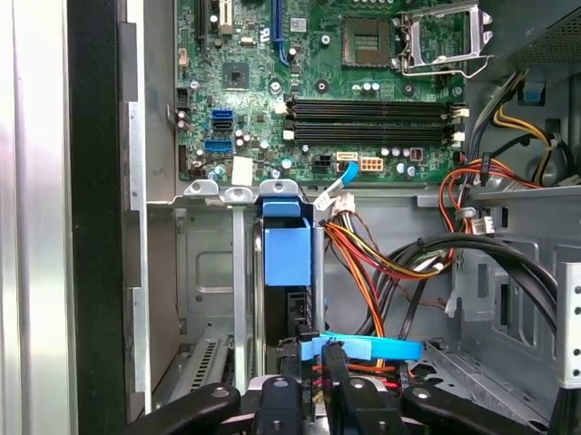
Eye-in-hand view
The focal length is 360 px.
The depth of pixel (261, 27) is 303 millimeters.
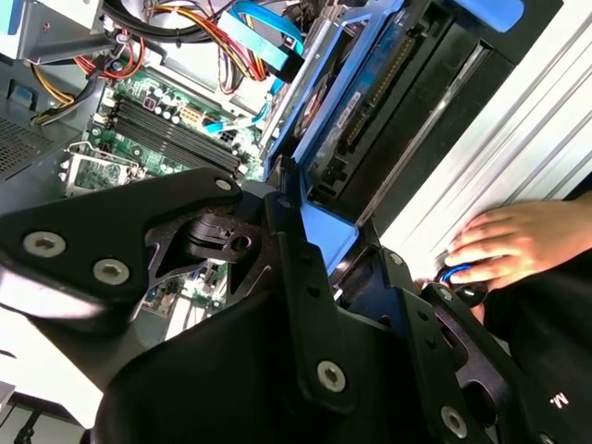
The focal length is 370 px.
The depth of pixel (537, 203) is 447 millimeters.
